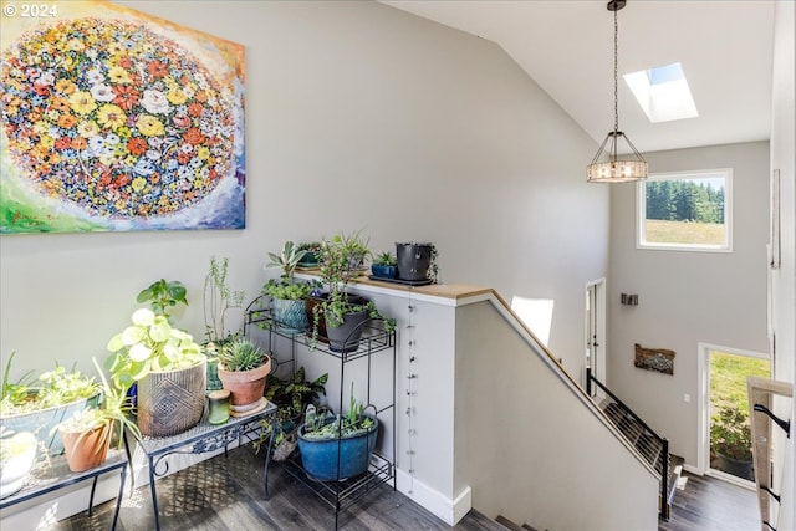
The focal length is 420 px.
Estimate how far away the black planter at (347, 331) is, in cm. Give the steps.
Edge pixels: (326, 324), (366, 324)
Actual span ≈ 17.9 cm
Span in pixels = 366 - 326 = 40 px
Distance = focal length * actual span / span in pixels = 420 * 17.9 / 40 = 187.9 cm
